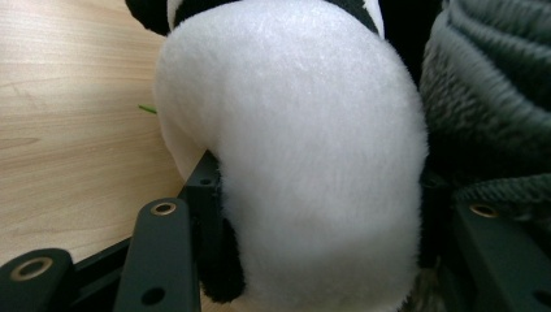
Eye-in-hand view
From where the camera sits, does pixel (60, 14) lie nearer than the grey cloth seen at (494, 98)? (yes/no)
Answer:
no
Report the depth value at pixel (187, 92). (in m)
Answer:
0.089 m
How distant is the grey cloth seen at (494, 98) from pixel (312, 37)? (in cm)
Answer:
5.0 cm
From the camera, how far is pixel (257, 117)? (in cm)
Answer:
7.5 cm
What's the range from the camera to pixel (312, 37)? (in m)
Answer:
0.079 m
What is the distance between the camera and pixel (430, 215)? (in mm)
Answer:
77 mm
